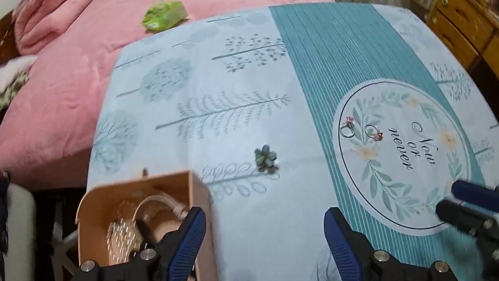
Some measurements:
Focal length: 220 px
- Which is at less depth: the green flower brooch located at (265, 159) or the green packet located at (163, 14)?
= green flower brooch
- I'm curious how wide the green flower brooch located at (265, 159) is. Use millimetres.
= 21
